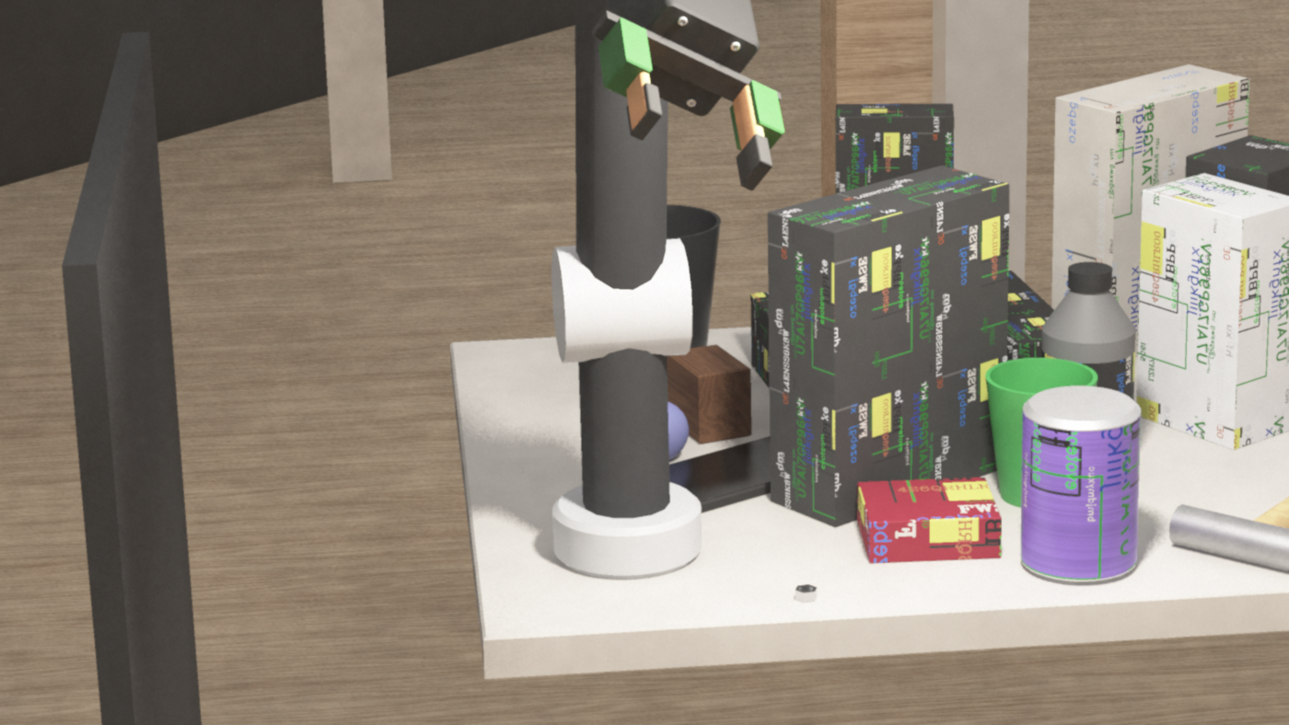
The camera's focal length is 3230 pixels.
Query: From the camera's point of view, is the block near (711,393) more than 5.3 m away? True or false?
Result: False
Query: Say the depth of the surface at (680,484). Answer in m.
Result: 2.20
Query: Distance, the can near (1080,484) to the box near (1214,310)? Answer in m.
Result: 0.28
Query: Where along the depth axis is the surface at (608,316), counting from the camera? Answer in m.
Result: 2.01
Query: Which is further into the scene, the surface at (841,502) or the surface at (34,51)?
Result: surface at (34,51)
